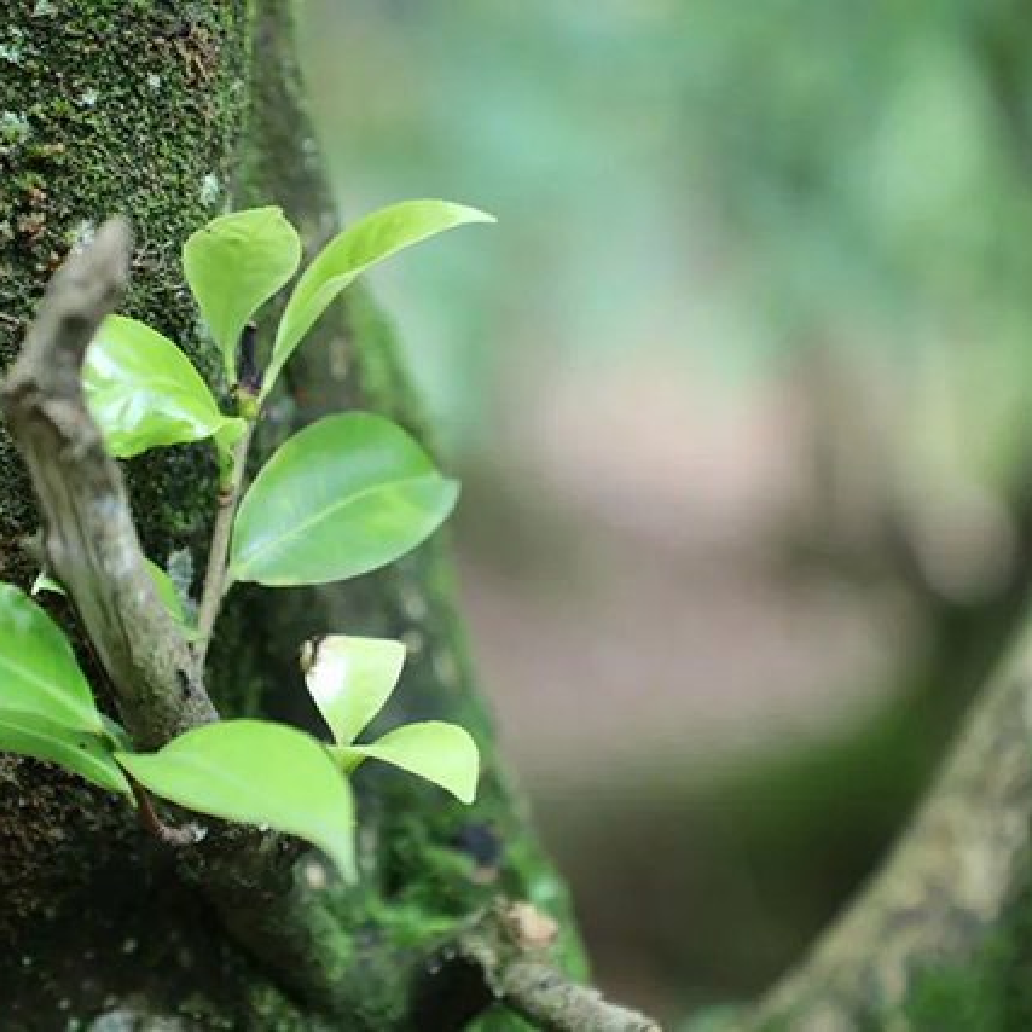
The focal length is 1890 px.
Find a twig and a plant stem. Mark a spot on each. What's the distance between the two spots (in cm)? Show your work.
Twig: pixel (136, 605), depth: about 32.3 cm
Plant stem: pixel (221, 542), depth: about 37.3 cm
Offset in the image plane: about 1.6 cm
Depth offset = 37.3 - 32.3 = 5.0 cm
Total distance = sqrt(offset in the image plane^2 + depth offset^2) = sqrt(1.6^2 + 5.0^2) = 5.2 cm
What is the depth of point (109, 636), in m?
0.326
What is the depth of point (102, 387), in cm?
34.1
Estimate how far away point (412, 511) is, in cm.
38.6
